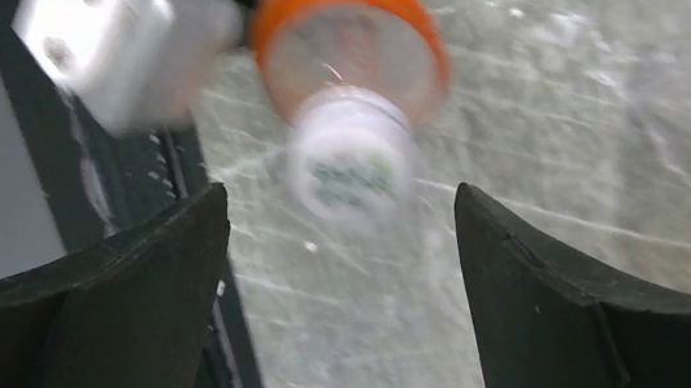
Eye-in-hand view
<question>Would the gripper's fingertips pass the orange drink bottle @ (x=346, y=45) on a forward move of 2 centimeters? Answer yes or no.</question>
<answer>no</answer>
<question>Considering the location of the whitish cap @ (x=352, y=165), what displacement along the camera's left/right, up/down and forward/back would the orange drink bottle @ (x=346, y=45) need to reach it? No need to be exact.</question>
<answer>0 centimeters to the right / 3 centimeters down / 3 centimeters back</answer>
